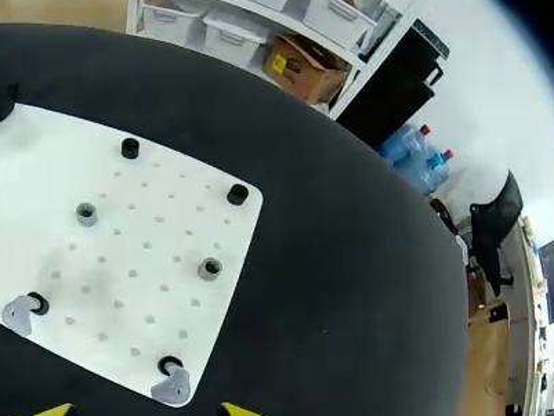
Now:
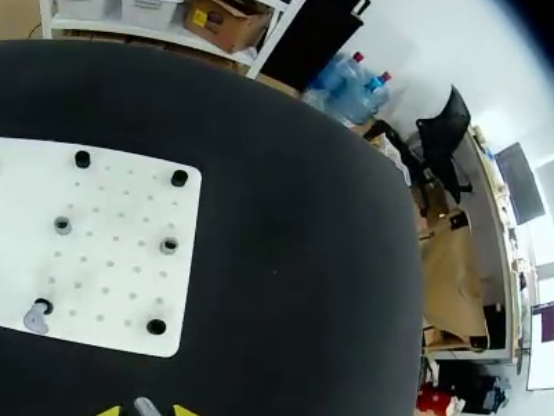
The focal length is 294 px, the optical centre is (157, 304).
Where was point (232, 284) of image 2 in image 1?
[274, 333]
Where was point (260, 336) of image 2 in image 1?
[292, 404]
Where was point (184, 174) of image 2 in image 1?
[244, 192]
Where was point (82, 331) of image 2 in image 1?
[76, 346]
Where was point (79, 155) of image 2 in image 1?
[127, 143]
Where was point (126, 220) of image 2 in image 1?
[164, 227]
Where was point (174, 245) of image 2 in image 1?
[216, 269]
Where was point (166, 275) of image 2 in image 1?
[198, 304]
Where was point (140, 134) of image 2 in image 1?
[201, 140]
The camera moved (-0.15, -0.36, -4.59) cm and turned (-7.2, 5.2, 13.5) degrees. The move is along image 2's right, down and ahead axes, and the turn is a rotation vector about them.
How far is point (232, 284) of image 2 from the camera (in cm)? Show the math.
Match in image 1: (274, 333)
Lens distortion: too large to triangulate
Depth by eye ~ 23.0 cm
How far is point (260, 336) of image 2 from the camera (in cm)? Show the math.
Match in image 1: (292, 404)
Lens distortion: too large to triangulate
Depth by eye ~ 22.9 cm
